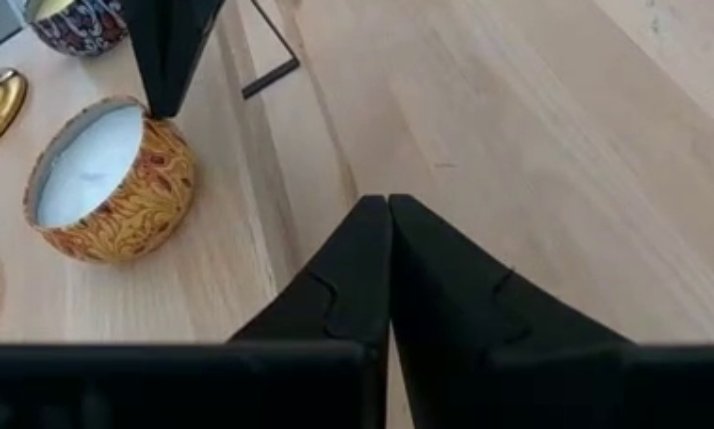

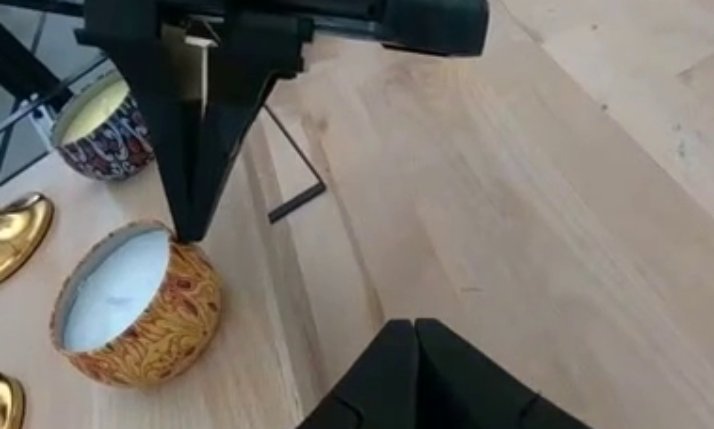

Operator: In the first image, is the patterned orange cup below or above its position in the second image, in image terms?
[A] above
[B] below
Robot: [A]
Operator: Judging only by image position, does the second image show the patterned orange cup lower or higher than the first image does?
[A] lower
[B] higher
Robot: [A]
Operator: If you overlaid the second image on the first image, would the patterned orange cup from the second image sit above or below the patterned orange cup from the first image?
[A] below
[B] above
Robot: [A]
